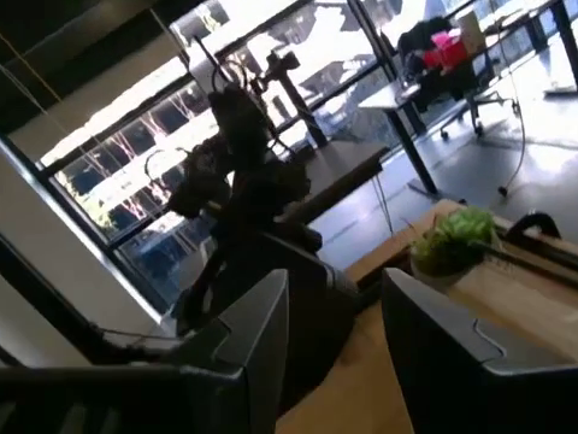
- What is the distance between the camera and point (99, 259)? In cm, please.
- 356.2 cm
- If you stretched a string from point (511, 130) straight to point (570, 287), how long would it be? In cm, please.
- 296.9 cm
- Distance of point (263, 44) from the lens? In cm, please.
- 352.5 cm
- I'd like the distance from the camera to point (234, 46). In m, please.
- 3.486 m
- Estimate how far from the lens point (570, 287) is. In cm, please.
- 54.9 cm
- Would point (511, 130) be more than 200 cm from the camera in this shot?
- yes
